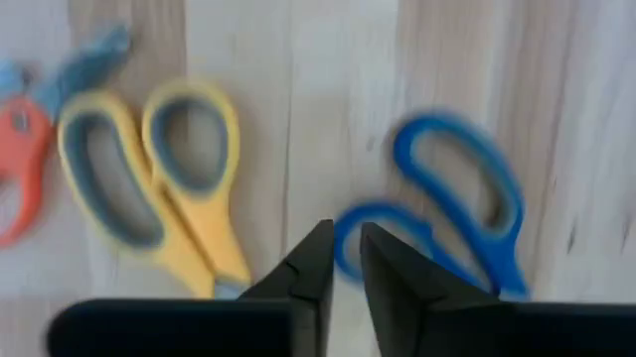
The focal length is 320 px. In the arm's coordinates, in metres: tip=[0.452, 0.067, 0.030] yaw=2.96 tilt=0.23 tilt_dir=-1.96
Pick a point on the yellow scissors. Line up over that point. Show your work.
Yellow scissors: at (191, 244)
Where the gripper would land: (336, 208)
Error right in the image ≈ -0.066 m
Error up in the image ≈ -0.014 m
Image right, in the arm's axes = (cos(yaw), sin(yaw)) = (cos(2.96), sin(2.96)) = (-0.984, 0.181)
Image up, in the arm's axes = (-sin(yaw), cos(yaw)) = (-0.181, -0.984)
Move = error right × image right + error up × image up = -0.066 × (-0.984, 0.181) + (-0.014) × (-0.181, -0.984) = (0.067, 0.002) m
Goal = tip + move = (0.452, 0.067) + (0.067, 0.002) = (0.519, 0.069) m
Distance to move = √(0.067² + 0.002²) = 0.067 m
Lined up before the move (within 0.02 m)? 0.067 ≥ 0.02, so no
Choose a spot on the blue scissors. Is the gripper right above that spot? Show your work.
Blue scissors: at (491, 241)
Where the gripper would land: (336, 208)
Error right in the image ≈ 0.067 m
Error up in the image ≈ -0.013 m
Image right, in the arm's axes = (cos(yaw), sin(yaw)) = (cos(2.96), sin(2.96)) = (-0.984, 0.181)
Image up, in the arm's axes = (-sin(yaw), cos(yaw)) = (-0.181, -0.984)
Move = error right × image right + error up × image up = 0.067 × (-0.984, 0.181) + (-0.013) × (-0.181, -0.984) = (-0.064, 0.025) m
Goal = tip + move = (0.452, 0.067) + (-0.064, 0.025) = (0.388, 0.092) m
Distance to move = √((-0.064)² + 0.025²) = 0.069 m
Lined up (within 0.02 m)? 0.069 ≥ 0.02, so no
